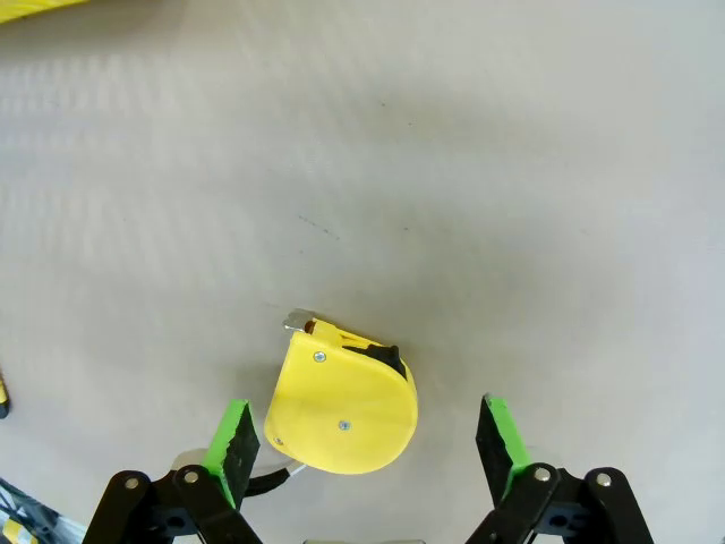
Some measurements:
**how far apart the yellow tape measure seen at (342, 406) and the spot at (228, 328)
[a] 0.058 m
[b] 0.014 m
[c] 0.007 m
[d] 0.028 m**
a

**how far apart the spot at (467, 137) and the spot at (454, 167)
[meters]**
0.012 m

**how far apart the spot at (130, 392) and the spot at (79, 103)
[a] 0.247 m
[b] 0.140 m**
b

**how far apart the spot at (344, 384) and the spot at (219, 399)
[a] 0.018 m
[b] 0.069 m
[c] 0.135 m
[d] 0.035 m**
b

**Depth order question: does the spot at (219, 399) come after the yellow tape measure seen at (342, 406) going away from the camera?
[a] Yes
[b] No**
a

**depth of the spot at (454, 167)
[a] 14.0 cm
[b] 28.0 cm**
a

